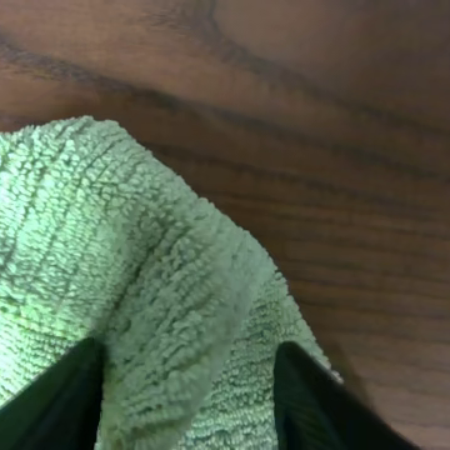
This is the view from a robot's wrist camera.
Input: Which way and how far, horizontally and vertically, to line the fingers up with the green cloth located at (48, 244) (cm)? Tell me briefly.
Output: Just 3.3 cm left and 2.6 cm up.
